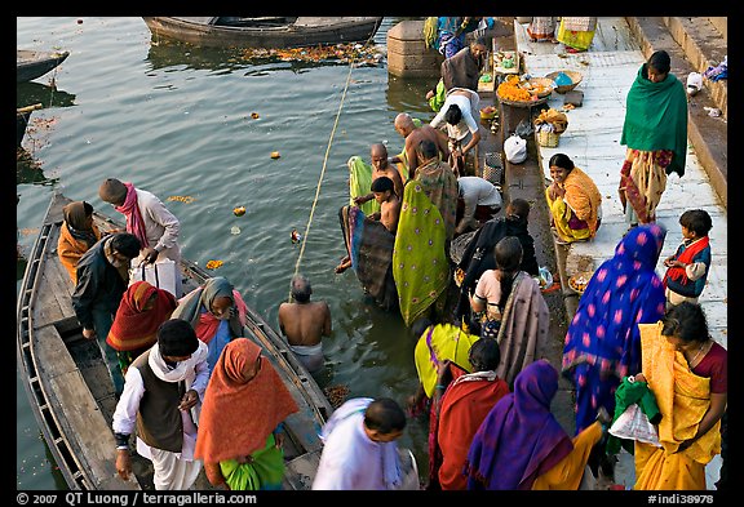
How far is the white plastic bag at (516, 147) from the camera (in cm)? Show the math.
Edges: (515, 134), (515, 164)
Real size ~ 37.2 cm
Size in the image = 164 - 134 = 30 px
Focal length ~ 740 px
Distance = focal length * real size / size in the image = 740 * 37.2 / 30 = 917.6 cm
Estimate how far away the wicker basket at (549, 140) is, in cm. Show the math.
Edges: (536, 138), (560, 138)
Real size ~ 29.0 cm
Size in the image = 560 - 536 = 24 px
Distance = focal length * real size / size in the image = 740 * 29.0 / 24 = 894.2 cm
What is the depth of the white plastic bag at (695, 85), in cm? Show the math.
Edges: (692, 71), (692, 96)
Real size ~ 31.4 cm
Size in the image = 96 - 71 = 25 px
Distance = focal length * real size / size in the image = 740 * 31.4 / 25 = 929.4 cm
